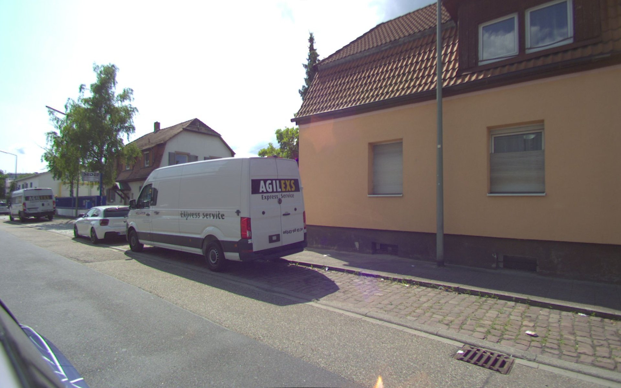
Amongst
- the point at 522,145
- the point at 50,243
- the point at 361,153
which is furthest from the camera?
the point at 50,243

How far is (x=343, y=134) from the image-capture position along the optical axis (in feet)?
31.2

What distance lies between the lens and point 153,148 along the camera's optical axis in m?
29.0

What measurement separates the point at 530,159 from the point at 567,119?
95 cm

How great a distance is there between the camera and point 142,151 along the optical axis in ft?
98.5

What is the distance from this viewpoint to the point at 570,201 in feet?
19.9

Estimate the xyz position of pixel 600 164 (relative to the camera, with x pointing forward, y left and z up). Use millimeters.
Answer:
(5811, -5312, 496)

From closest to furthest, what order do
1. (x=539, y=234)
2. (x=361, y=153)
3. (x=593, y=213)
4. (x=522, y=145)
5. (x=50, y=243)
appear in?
(x=593, y=213)
(x=539, y=234)
(x=522, y=145)
(x=361, y=153)
(x=50, y=243)

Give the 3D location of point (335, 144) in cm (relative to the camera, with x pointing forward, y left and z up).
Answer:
(969, -89, 143)

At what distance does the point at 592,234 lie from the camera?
5.85 metres

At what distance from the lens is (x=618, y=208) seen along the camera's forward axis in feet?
18.6

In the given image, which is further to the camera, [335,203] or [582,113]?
[335,203]

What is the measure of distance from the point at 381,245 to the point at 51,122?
130ft

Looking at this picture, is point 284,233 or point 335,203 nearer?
point 284,233

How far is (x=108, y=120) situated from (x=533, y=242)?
29529 millimetres

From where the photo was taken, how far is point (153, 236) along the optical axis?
30.3 ft

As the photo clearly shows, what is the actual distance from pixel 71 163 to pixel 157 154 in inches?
251

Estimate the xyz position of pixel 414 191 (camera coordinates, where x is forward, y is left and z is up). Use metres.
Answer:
(8.06, -2.71, 0.04)

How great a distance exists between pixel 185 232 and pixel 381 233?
507 centimetres

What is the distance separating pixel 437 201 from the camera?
7.68m

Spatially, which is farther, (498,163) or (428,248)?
(428,248)

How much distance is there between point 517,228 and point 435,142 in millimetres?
2539

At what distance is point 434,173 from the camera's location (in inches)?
304
